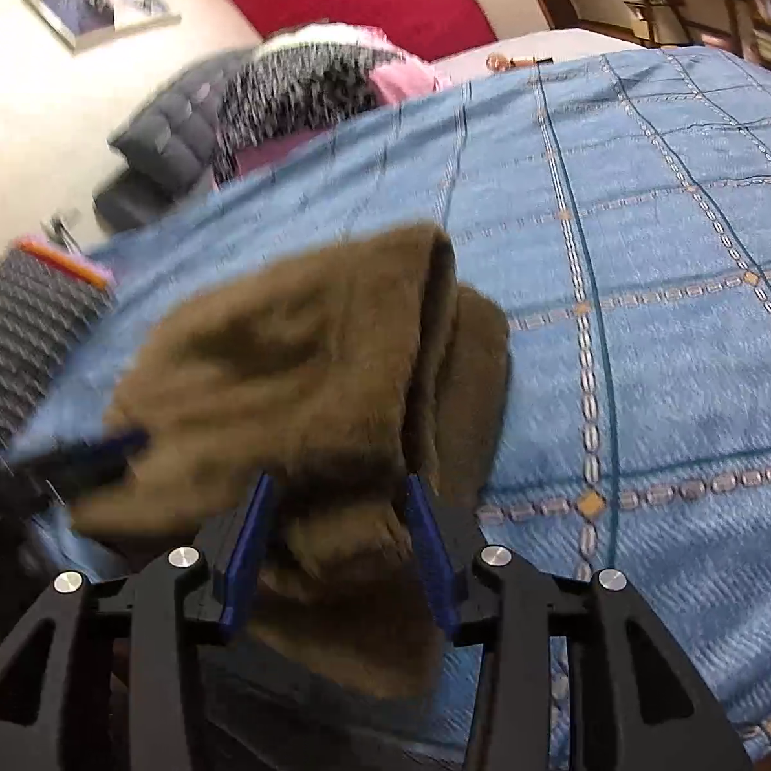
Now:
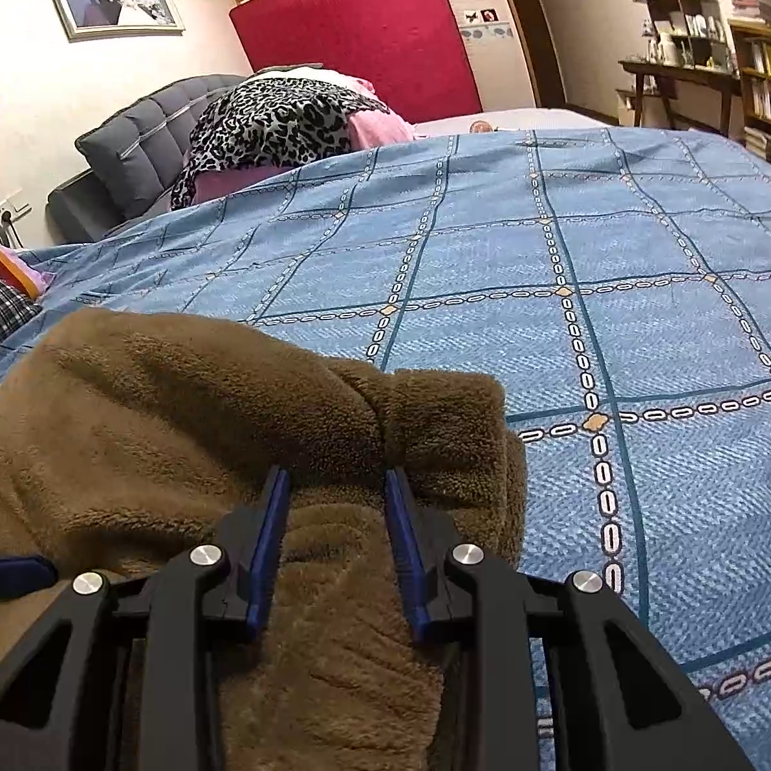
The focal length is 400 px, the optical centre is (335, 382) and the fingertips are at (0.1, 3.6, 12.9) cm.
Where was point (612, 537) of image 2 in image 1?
[589, 381]
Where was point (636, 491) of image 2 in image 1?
[608, 352]
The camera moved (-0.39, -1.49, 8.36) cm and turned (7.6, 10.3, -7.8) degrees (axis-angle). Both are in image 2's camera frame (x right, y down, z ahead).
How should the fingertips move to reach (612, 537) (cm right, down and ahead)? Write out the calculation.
Match in image 1: (589, 381)
Lens distortion: too large to triangulate
Depth: about 11.0 cm
Right of the camera: about 10.0 cm
Down from the camera: about 5.6 cm
From the fingertips = (right, down, depth) - fingertips = (10.0, 5.6, 11.0) - (0.1, 3.6, 12.9) = (9.9, 2.0, -1.9) cm
Is that point where the fingertips would close? no
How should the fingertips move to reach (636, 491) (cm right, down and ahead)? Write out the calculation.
Match in image 1: (608, 352)
Lens distortion: too large to triangulate
Depth: about 12.0 cm
Right of the camera: about 11.9 cm
Down from the camera: about 4.3 cm
From the fingertips = (right, down, depth) - fingertips = (11.9, 4.3, 12.0) - (0.1, 3.6, 12.9) = (11.8, 0.7, -0.9) cm
Is that point where the fingertips would close? no
